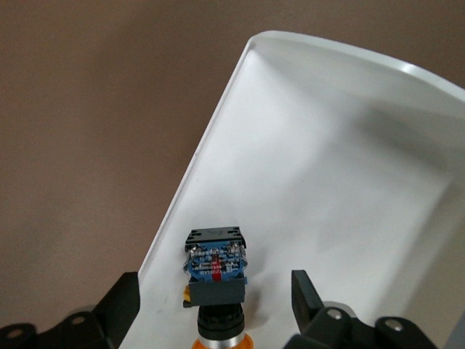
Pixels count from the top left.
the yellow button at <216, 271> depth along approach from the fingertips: 1 cm
